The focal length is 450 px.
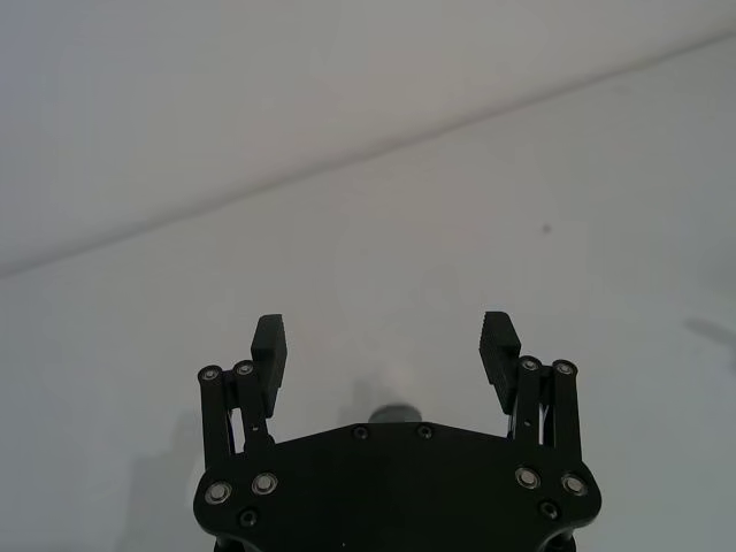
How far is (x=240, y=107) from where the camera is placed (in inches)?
15.50

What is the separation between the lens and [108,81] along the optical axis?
13.09 inches

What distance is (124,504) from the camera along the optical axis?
0.265m

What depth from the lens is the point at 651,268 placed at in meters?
0.378

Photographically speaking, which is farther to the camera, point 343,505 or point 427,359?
point 427,359

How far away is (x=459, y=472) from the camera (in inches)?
4.30

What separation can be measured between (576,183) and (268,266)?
0.329 m

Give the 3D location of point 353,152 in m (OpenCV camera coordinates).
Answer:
(-0.014, -0.134, 0.485)

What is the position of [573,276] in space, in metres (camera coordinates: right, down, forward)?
(0.169, -0.001, 0.369)

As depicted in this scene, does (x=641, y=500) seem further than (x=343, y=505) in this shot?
Yes

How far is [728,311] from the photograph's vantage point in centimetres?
34.6

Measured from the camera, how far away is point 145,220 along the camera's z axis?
423mm

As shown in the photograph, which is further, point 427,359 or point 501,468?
point 427,359

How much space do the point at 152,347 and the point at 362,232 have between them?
0.199 m

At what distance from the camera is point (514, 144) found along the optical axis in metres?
0.531

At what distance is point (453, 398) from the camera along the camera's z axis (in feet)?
0.965

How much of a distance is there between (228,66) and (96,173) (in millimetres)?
141

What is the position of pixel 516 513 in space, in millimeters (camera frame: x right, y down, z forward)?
(33, 52, 100)

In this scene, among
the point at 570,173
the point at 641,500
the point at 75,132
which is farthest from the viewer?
the point at 570,173

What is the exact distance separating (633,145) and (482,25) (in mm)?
238

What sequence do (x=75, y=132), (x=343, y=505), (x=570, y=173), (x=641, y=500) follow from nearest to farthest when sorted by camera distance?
(x=343, y=505), (x=641, y=500), (x=75, y=132), (x=570, y=173)

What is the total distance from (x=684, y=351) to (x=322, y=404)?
256mm

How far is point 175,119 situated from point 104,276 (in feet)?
0.490
